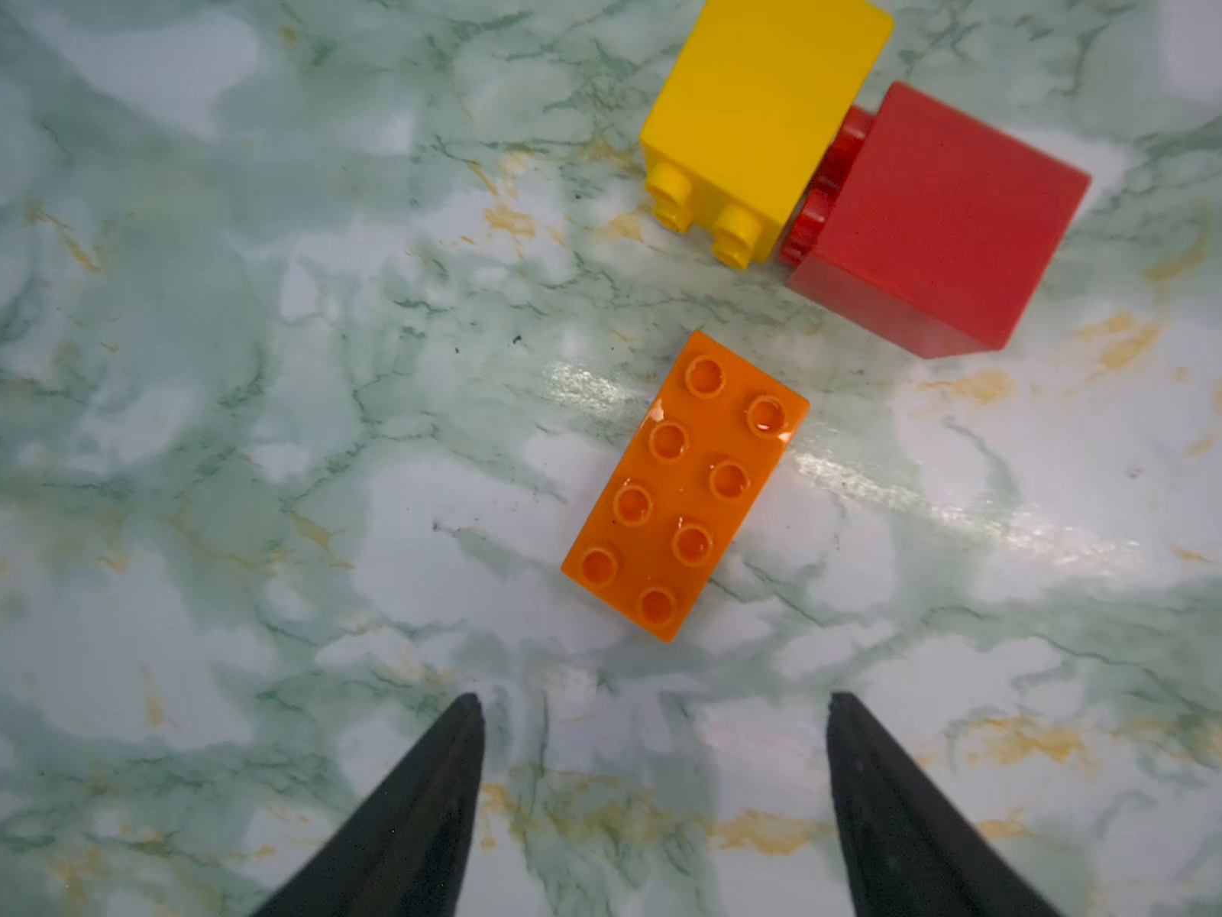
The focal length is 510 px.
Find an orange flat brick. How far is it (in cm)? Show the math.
Pixel: (683, 484)
Edge pixels: (612, 607), (754, 366)
Apparent span = √((754 - 612)² + (607 - 366)²) = 280 px
Actual span ≈ 6.4 cm
Distance from the camera = focal length × actual span / apparent span = 510 × 6.4 / 280 = 11.7 cm
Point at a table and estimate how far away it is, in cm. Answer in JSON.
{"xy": [205, 398], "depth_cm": 14.3}
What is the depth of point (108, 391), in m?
0.146
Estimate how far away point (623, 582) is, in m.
0.125
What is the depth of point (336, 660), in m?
0.145
